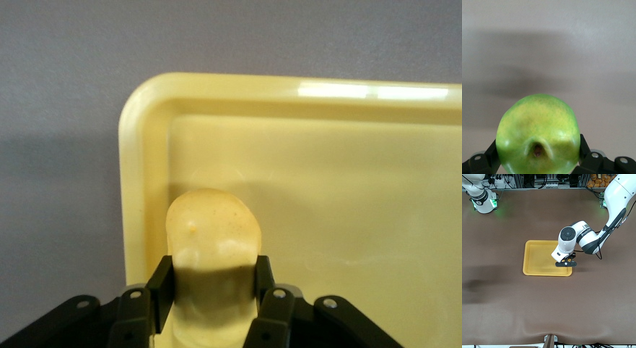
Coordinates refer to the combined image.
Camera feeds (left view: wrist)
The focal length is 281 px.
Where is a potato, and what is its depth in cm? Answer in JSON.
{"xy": [212, 246], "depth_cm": 14.4}
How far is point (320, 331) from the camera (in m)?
0.10
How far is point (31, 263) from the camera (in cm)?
22.5
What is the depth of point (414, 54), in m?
0.19
